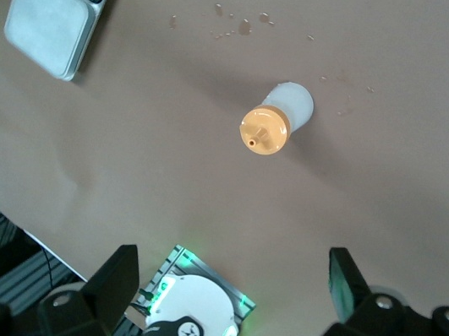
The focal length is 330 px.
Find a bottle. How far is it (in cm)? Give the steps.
Position in the image: (266, 128)
Opposite edges: (262, 103), (291, 132)
Size in the image = sqrt((291 - 262)**2 + (132 - 103)**2) = 41 px
Actual size ~ 4.6 cm
Distance from the camera = focal length * actual size / size in the image = 330 * 4.6 / 41 = 37.0 cm
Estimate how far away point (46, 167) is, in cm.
69.1
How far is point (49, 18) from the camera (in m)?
0.54
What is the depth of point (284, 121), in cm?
35.1
